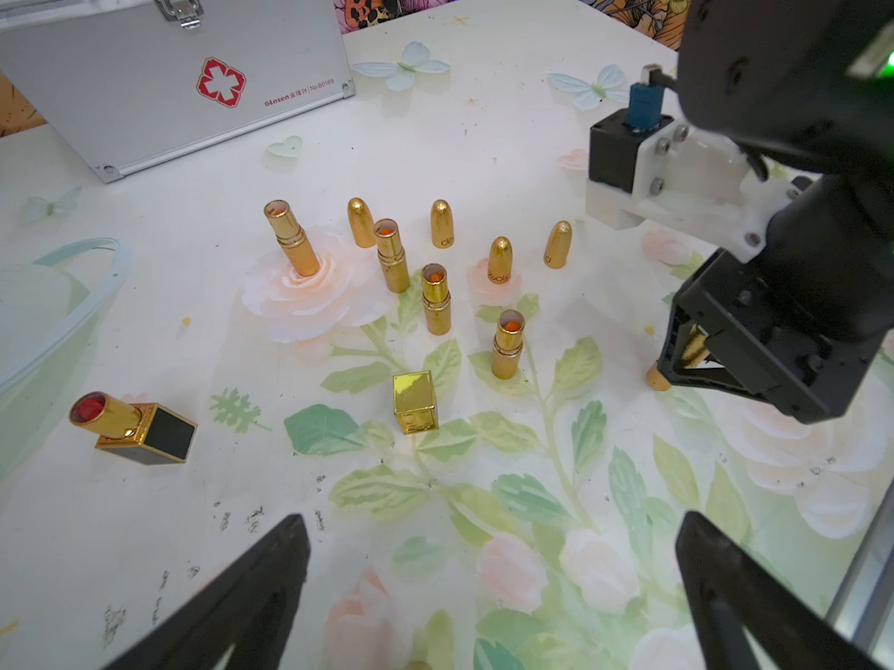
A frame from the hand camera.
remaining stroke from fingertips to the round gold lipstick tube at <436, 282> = 0.16 m
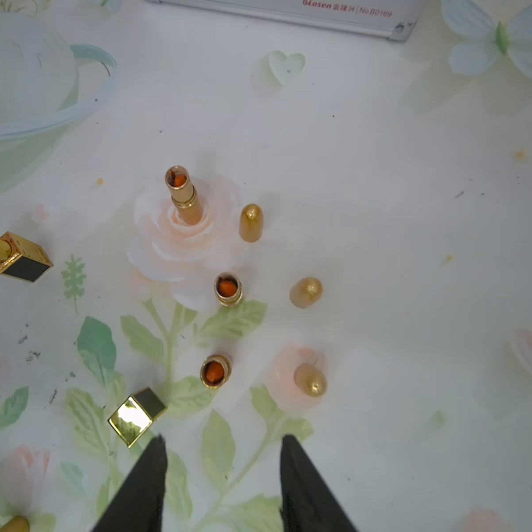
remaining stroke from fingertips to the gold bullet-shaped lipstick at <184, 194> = 0.15 m
